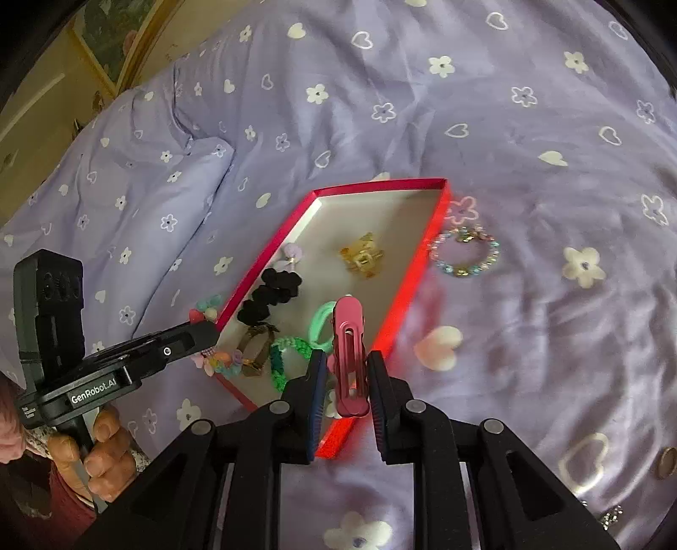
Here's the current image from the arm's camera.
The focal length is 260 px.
| Distance (pixel (235, 256), pixel (407, 202)) (centimeters) | 28.9 |
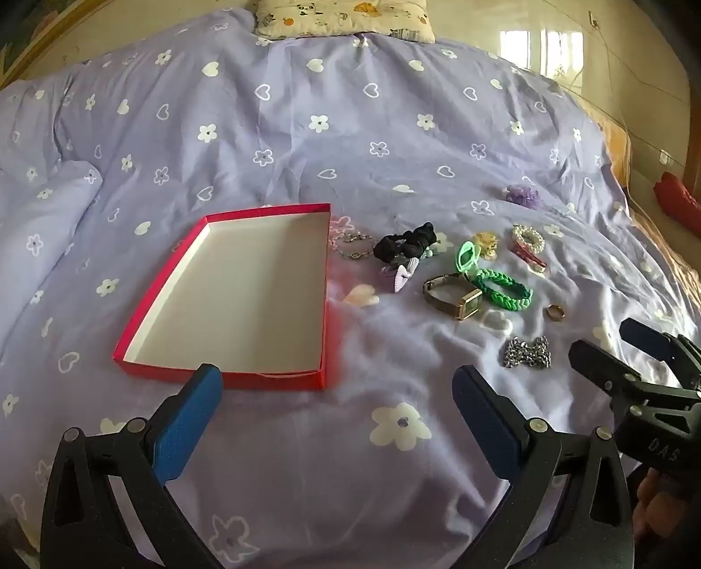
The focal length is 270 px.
| Distance (pixel (544, 152), pixel (331, 496)) (centimeters) | 80.4 |
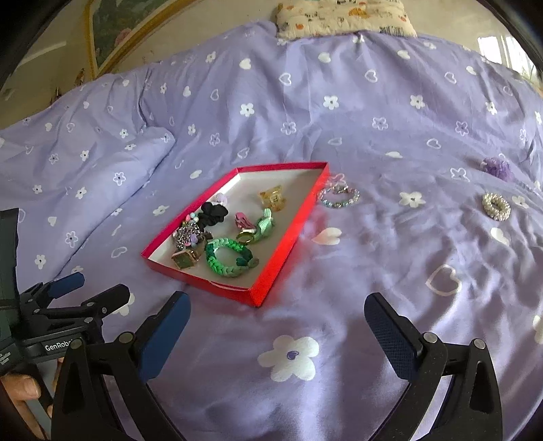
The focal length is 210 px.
| Distance (pixel (219, 149), pixel (255, 355)) (centimeters) | 57.5 |
